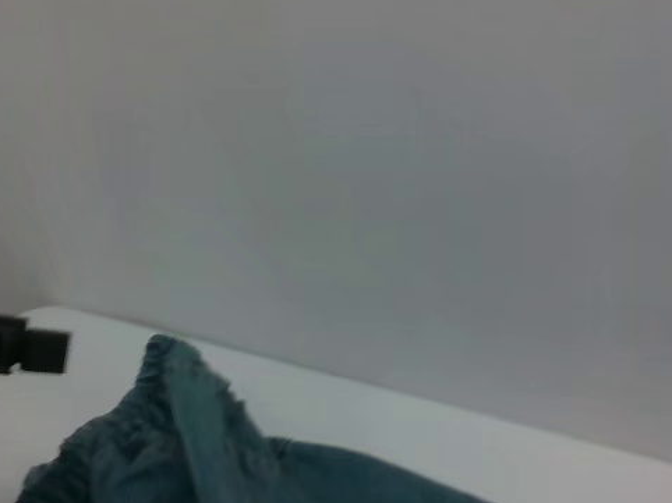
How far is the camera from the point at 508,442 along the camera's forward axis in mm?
488

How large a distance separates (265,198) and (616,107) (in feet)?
0.825

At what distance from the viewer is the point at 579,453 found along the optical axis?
18.45 inches

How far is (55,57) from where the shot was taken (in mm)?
656

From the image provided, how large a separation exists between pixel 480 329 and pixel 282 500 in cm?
16.9

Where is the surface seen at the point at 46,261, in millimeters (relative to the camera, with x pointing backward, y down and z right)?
(-797, 9, -274)

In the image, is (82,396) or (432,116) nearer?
(432,116)

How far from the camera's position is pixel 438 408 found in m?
0.536

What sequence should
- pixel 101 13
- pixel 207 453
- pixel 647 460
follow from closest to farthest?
pixel 207 453 → pixel 647 460 → pixel 101 13

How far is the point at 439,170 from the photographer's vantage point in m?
0.476

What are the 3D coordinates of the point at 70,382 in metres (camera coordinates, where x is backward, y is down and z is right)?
(-0.637, 0.100, -0.202)

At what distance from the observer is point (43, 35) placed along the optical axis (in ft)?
2.137

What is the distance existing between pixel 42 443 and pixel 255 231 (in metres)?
0.200

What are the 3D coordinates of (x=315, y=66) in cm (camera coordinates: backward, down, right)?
(-50.1, -11.0, -1.2)

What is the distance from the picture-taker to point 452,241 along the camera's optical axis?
49.1 cm

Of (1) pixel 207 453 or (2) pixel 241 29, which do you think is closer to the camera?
(1) pixel 207 453

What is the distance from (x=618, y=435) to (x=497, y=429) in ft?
0.228

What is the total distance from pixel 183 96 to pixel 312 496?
289 mm

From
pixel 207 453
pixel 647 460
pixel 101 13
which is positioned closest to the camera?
pixel 207 453

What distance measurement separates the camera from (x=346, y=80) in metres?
0.492

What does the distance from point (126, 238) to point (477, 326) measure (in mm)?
330

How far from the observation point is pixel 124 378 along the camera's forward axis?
0.634 meters

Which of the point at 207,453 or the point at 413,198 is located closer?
the point at 207,453
